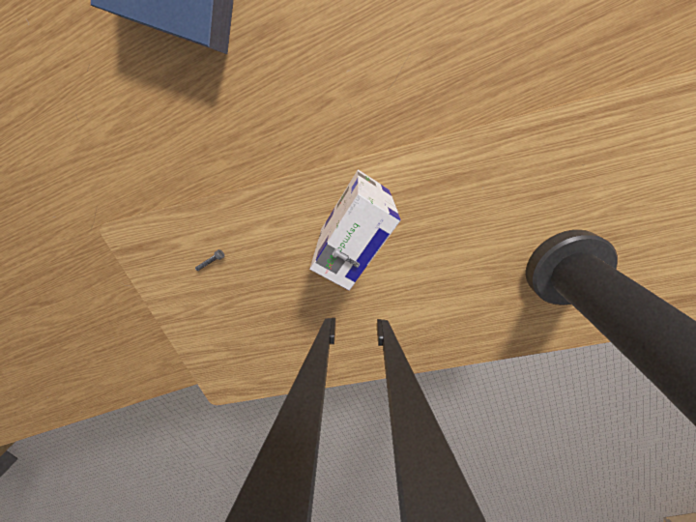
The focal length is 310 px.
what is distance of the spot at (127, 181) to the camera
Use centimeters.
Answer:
about 33.6 centimeters
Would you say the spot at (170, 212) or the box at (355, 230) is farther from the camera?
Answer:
the spot at (170, 212)
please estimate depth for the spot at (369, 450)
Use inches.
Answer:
about 59.6 inches
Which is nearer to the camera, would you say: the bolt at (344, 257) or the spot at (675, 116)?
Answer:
the bolt at (344, 257)
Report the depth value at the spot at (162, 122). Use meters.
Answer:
about 0.309 meters
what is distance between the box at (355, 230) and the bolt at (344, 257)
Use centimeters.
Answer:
about 2.3 centimeters
